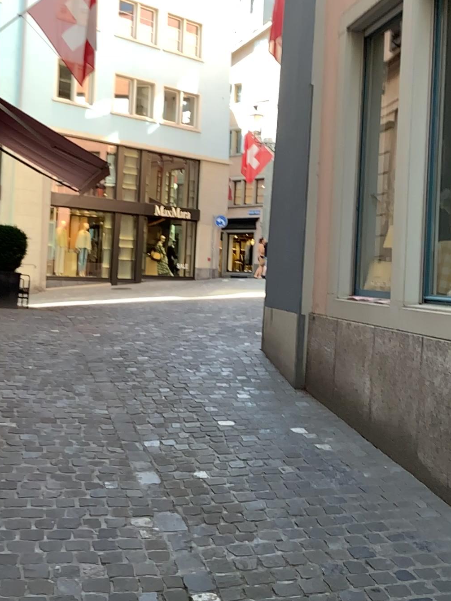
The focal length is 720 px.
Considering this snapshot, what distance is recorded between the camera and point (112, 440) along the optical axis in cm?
426

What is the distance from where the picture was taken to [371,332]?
15.3ft

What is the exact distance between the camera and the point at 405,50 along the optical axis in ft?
14.1

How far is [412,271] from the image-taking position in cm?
432

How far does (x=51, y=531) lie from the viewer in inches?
121

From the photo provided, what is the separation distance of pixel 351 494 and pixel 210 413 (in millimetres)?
1472

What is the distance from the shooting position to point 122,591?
8.84ft

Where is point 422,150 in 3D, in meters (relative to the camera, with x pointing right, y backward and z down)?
(1.19, -4.26, -0.90)

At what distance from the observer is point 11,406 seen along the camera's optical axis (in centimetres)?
466

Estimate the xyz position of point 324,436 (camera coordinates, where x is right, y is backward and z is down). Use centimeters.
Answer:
(62, -457, 85)

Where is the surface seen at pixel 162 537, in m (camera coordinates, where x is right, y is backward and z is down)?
(-0.26, -3.13, 1.00)

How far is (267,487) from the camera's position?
3742mm

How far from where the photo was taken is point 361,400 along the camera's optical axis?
4725 millimetres
